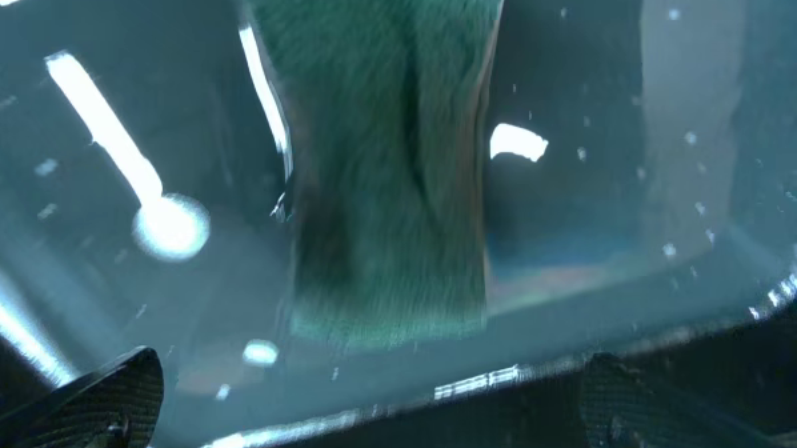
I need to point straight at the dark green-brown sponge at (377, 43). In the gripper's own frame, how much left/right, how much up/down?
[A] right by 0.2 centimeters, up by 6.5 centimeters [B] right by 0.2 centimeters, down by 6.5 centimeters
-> A
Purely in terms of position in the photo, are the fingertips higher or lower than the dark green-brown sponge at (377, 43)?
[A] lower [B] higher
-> A
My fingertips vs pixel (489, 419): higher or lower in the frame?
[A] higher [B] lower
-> A
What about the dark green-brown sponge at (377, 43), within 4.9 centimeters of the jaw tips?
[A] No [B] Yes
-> A
